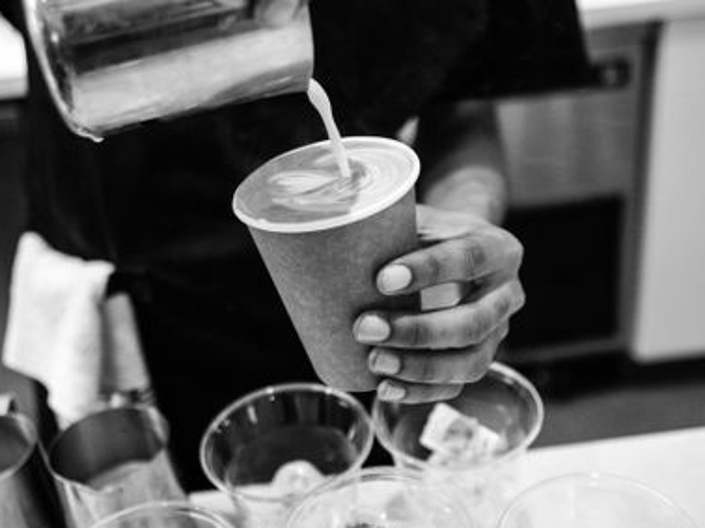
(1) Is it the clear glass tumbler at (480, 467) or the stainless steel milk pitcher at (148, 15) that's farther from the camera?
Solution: The clear glass tumbler.
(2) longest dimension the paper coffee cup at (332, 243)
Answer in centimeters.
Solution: 10.0 centimeters.
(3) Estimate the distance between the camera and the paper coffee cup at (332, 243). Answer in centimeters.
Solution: 46.8 centimeters.
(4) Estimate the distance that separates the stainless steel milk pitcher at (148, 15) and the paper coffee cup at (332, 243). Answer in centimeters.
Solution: 12.4 centimeters.
